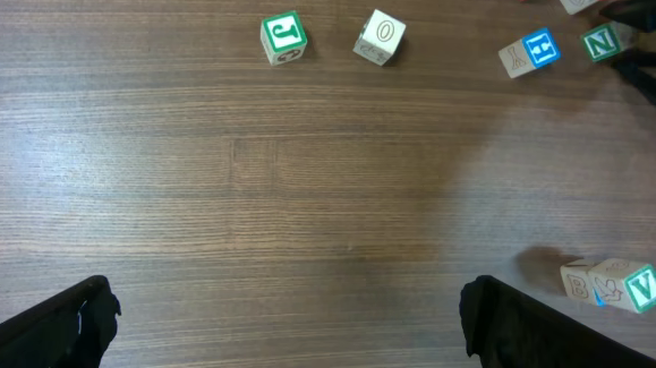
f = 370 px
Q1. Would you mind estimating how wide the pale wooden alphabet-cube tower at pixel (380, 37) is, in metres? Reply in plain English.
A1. A gripper closing on the pale wooden alphabet-cube tower at pixel (380, 37) needs an opening of about 0.033 metres.

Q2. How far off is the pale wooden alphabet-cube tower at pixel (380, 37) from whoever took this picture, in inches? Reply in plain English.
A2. Measured from the camera, the pale wooden alphabet-cube tower at pixel (380, 37) is 12.1 inches away.

